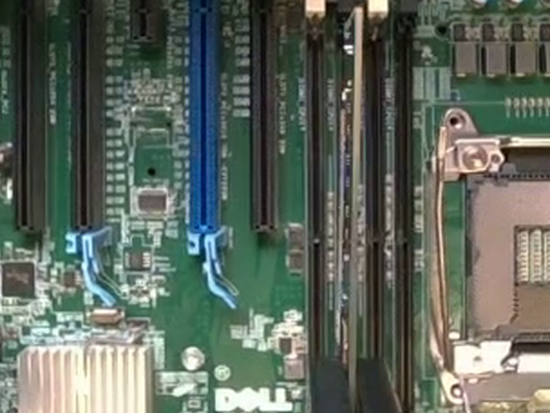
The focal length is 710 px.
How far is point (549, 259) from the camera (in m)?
0.25
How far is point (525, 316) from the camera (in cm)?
24.8
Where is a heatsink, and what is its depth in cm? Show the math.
Pixel: (84, 395)
Edge pixels: (18, 412), (151, 412)
Apparent size = 151 - 18 = 133 px
Real size ~ 4.5 cm
Distance from the camera = focal length * real size / apparent size = 710 * 4.5 / 133 = 24.0 cm
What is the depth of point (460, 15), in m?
0.25
